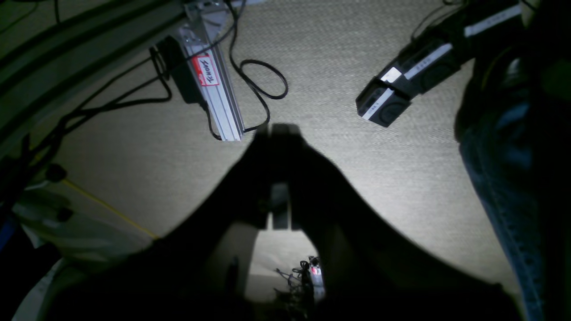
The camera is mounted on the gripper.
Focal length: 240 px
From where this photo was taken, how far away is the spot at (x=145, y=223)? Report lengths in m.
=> 1.260 m.
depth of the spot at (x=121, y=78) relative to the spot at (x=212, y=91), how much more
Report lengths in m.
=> 0.112 m.
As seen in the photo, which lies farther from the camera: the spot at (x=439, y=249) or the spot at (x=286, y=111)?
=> The spot at (x=439, y=249).
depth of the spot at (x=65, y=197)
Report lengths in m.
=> 1.182 m.
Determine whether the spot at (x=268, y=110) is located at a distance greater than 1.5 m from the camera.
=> No.
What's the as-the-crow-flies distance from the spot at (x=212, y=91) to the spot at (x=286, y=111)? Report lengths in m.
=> 0.208 m.
